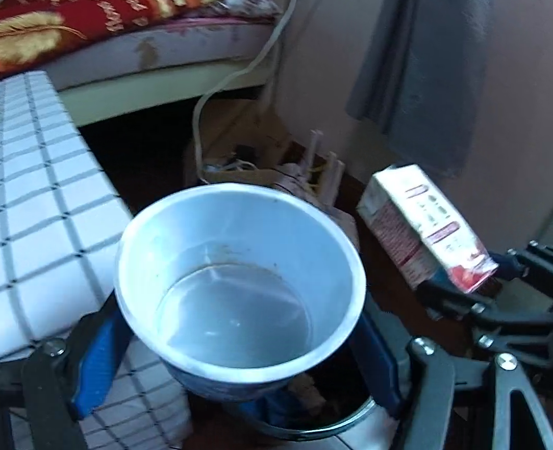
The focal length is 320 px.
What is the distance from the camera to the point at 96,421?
20.3cm

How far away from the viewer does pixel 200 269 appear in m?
0.139

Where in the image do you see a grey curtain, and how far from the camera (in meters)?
(434, 0), 0.436 meters

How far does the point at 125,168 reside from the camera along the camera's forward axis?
0.929 m

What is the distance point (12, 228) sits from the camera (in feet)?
0.510

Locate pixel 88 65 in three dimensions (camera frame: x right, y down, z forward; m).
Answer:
(-0.389, -0.334, 0.524)

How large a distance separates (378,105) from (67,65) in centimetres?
67.9

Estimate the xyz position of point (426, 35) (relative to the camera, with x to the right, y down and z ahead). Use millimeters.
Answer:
(300, -347, 481)

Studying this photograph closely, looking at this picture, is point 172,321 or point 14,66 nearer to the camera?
point 172,321

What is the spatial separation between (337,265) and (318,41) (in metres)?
0.905

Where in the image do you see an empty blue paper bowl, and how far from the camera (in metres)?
(240,276), 0.144 metres

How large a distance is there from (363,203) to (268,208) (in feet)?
0.399

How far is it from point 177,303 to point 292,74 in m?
0.965

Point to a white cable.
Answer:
[247,69]

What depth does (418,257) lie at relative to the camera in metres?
0.196

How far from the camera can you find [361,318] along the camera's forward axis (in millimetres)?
102

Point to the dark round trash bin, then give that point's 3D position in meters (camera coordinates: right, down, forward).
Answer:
(298, 423), at (0.046, 0.327, 0.455)

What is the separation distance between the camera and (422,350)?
8.2cm

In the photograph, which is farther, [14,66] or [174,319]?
[14,66]

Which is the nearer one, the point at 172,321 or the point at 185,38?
the point at 172,321

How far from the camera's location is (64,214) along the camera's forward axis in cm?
17.3
